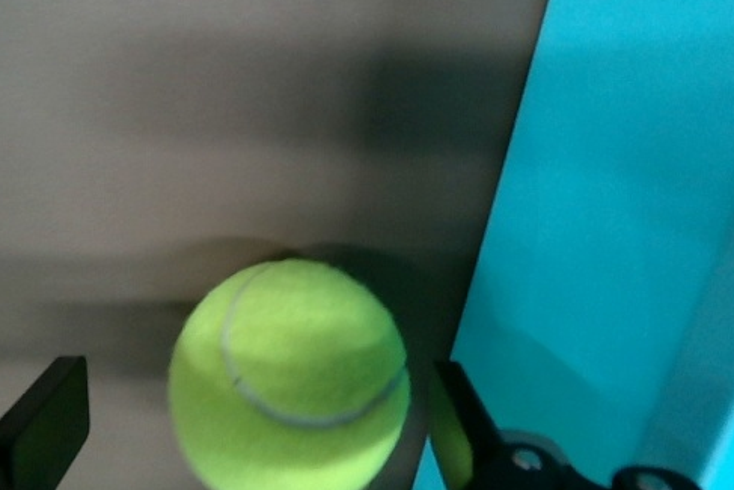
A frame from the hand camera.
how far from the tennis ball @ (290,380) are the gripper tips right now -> 0.024m
